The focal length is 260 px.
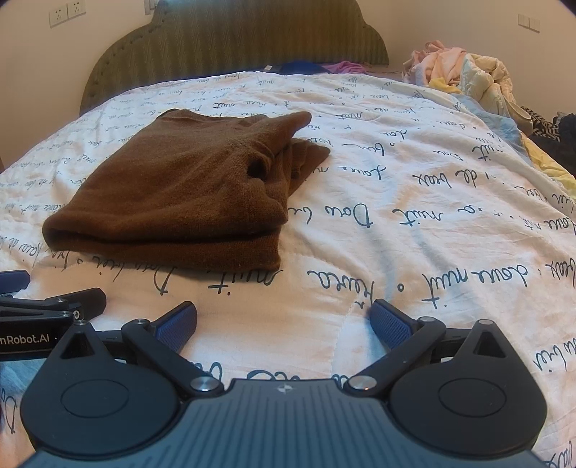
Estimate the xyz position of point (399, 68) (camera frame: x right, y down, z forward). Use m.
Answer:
(0.949, -1.407, 1.727)

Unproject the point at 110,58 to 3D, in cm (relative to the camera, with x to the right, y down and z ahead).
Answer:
(-73.4, -77.1, 77.0)

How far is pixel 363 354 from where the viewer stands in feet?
0.399

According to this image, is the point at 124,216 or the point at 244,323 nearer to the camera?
the point at 244,323

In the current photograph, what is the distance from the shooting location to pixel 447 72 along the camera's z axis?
66.1cm

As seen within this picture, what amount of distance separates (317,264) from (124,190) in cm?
16.3

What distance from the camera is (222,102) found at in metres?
0.466

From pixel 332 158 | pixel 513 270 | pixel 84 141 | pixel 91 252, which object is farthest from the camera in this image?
pixel 84 141

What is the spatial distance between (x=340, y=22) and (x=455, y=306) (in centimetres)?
190.9

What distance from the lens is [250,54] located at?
1154 mm

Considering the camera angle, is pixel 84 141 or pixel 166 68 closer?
pixel 84 141

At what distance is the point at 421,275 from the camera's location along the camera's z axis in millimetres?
152

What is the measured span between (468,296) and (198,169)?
201 mm

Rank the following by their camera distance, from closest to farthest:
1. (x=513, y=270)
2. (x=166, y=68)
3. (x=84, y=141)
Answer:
(x=513, y=270), (x=84, y=141), (x=166, y=68)

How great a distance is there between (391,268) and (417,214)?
6.3 centimetres

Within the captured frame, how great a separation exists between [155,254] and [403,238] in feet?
0.548

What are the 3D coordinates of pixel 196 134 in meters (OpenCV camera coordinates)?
(-0.093, -0.114, 0.263)

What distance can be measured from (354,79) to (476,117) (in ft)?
1.147

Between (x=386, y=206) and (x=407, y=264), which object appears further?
(x=386, y=206)

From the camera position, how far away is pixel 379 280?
0.155 metres

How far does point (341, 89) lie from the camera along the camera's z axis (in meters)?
0.514

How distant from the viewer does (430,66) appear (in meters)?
0.659

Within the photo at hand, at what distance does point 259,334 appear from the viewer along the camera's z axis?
0.132m
